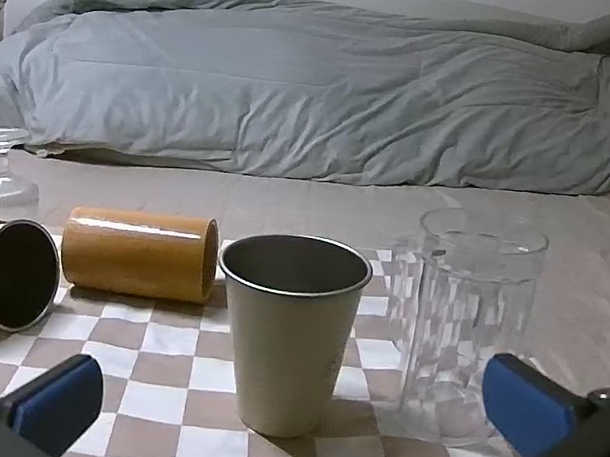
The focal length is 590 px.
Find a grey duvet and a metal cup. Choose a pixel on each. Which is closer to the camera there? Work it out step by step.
Grey duvet: at (325, 90), depth ≈ 119.1 cm
Metal cup: at (291, 328), depth ≈ 29.7 cm
Comparison: 29.7 < 119.1
Closer to the camera: metal cup
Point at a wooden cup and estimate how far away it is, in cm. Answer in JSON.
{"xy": [143, 254], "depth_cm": 45.3}
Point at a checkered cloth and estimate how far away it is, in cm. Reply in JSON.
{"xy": [166, 376], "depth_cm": 37.8}
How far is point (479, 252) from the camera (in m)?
0.313
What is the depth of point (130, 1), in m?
1.336
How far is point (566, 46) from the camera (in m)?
1.437
